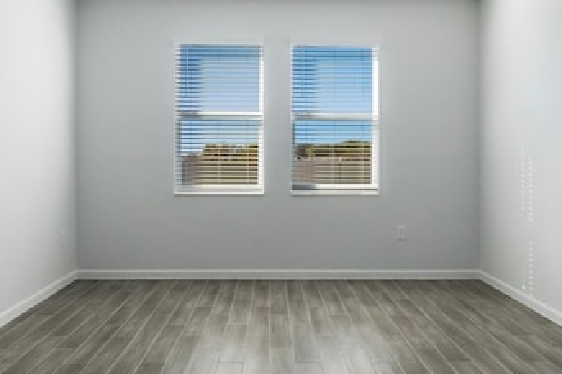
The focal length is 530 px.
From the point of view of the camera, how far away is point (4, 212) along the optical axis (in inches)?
138

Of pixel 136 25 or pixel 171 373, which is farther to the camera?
pixel 136 25

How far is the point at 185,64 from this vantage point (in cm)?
480

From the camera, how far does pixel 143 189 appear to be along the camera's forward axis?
4776 mm

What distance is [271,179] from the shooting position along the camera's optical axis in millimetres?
4819

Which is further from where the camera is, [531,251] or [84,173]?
[84,173]

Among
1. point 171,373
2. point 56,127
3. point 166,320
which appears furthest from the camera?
point 56,127

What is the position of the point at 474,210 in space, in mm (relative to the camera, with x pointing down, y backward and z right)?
(209, -4871, 1769)

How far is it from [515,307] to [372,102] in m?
2.09

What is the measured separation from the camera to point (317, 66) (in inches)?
190

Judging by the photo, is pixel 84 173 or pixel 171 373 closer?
pixel 171 373

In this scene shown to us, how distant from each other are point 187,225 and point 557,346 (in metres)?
3.02

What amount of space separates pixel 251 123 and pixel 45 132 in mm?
1747

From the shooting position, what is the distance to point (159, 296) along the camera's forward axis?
4.25 metres

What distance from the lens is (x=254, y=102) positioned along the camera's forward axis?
484cm

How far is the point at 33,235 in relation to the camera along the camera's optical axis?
3.96 meters

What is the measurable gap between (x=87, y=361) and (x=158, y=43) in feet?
9.53

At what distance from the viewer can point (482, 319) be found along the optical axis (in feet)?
12.1

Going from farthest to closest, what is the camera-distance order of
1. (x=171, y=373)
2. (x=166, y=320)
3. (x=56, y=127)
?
1. (x=56, y=127)
2. (x=166, y=320)
3. (x=171, y=373)

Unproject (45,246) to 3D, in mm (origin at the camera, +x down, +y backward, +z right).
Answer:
(463, -4174, -1861)

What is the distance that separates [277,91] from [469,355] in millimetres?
2763

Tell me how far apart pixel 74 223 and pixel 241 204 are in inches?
59.5

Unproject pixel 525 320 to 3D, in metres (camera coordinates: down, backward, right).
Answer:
(0.90, -3.65, 1.65)
